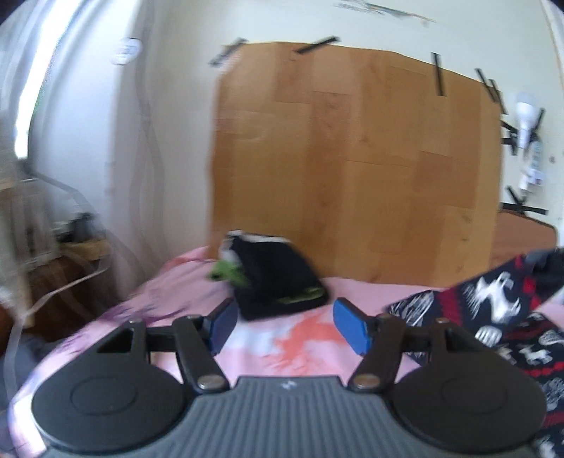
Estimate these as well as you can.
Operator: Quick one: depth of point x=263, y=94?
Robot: 20.5 inches
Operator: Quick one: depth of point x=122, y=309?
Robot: 13.9 inches
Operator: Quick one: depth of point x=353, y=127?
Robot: 20.4 inches
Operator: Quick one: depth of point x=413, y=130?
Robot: 19.8 inches
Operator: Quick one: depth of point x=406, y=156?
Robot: 20.5 inches
